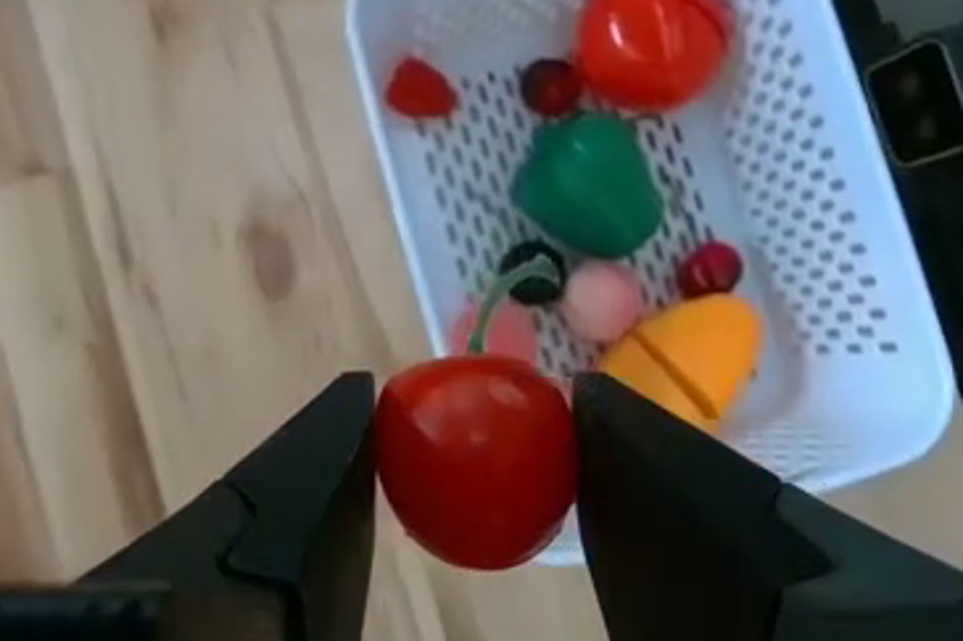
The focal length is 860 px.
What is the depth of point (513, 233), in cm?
33.7
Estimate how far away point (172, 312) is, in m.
0.334
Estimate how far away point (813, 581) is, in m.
0.058
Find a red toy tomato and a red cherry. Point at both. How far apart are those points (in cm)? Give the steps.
Red toy tomato: at (652, 38), depth: about 30.2 cm
Red cherry: at (711, 270), depth: about 32.2 cm
Offset across the image: about 8.7 cm
Depth offset = 32.2 - 30.2 = 2.0 cm
Distance = sqrt(offset across the image^2 + depth offset^2) = sqrt(8.7^2 + 2.0^2) = 8.9 cm
